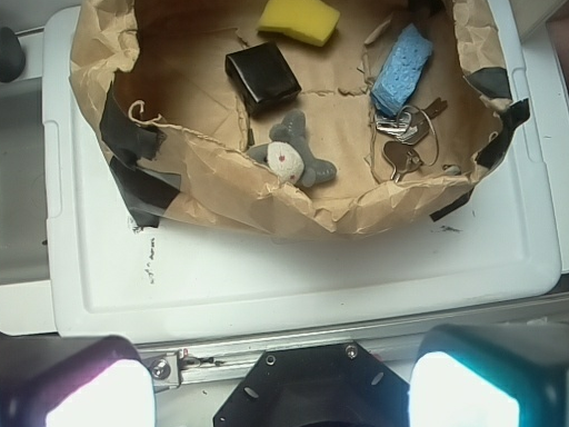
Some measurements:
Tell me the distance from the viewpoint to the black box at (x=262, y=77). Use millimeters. Approximately 278 mm.
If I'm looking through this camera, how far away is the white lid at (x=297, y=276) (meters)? Roughly 0.286 m.
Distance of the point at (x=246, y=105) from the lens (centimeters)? 29.4 cm.
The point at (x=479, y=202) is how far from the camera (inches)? It's about 11.6 in away.
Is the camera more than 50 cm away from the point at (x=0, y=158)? no
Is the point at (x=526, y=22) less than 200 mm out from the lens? no
